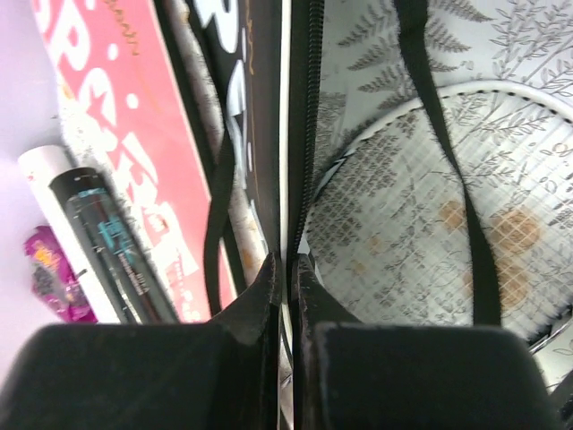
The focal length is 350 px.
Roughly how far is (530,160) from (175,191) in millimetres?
310

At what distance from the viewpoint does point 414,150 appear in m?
0.252

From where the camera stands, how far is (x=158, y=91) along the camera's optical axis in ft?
1.146

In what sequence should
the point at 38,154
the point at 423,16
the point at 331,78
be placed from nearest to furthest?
the point at 423,16, the point at 331,78, the point at 38,154

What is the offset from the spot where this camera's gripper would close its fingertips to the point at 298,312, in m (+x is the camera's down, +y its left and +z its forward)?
(0.003, -0.004, -0.064)

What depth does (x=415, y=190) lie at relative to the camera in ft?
0.850

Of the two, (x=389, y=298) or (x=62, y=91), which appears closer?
(x=389, y=298)

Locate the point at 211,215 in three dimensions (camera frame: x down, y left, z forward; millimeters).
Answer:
(-3, 78, 350)

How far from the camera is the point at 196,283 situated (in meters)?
0.379

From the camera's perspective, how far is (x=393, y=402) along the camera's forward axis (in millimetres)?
29

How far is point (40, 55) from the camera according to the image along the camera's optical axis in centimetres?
52.3

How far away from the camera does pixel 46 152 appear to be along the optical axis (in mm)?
537

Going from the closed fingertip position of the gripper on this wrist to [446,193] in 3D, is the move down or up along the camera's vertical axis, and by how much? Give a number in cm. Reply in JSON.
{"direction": "up", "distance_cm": 3.8}

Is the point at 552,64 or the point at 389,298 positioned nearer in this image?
the point at 552,64

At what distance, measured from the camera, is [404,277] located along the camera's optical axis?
0.282 m

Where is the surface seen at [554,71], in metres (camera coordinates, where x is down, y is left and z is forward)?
(-0.083, -0.150, 0.196)

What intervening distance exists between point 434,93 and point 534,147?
0.070 metres

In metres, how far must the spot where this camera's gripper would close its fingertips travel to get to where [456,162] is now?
0.156

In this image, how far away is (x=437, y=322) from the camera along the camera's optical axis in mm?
276

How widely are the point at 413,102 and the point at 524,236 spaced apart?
4.55 inches

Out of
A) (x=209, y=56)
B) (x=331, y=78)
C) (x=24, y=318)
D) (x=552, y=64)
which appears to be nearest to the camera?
(x=552, y=64)

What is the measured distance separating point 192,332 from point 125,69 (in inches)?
16.14

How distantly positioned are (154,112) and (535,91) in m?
0.326

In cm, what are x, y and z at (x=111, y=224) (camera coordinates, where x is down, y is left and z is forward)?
(0.8, 25.2, 49.2)

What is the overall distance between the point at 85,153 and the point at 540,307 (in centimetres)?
60.2

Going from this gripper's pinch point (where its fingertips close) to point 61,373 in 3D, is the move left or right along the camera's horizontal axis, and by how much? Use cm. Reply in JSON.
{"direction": "left", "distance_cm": 1.9}

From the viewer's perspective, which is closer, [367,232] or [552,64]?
[552,64]
